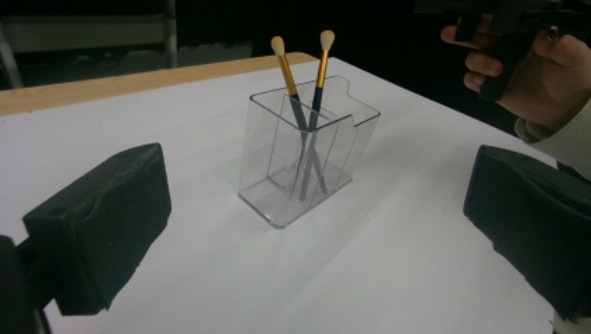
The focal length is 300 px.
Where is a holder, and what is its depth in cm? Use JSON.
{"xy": [300, 160], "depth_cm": 22.3}
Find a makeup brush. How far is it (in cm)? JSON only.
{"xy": [326, 36], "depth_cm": 28.0}
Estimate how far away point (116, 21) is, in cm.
159.3
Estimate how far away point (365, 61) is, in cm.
115.3
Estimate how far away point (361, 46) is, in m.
1.150
